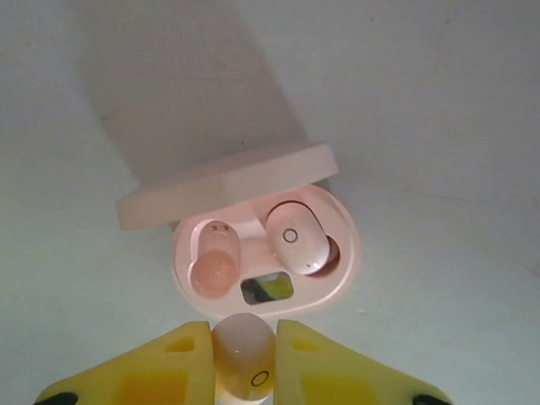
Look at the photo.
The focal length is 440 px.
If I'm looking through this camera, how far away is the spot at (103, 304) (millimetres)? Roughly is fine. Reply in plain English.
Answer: Its depth is about 165 millimetres.
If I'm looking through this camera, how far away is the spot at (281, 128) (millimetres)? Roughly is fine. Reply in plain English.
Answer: Its depth is about 143 millimetres.
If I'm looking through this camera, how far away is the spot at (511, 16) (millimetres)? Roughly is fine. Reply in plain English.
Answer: Its depth is about 127 millimetres.
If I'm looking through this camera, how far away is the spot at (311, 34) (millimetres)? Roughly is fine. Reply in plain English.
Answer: Its depth is about 137 millimetres.
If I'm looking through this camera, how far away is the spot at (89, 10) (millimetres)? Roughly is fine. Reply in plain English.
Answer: Its depth is about 149 millimetres.
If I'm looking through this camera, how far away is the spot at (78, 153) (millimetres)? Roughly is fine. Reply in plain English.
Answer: Its depth is about 158 millimetres.
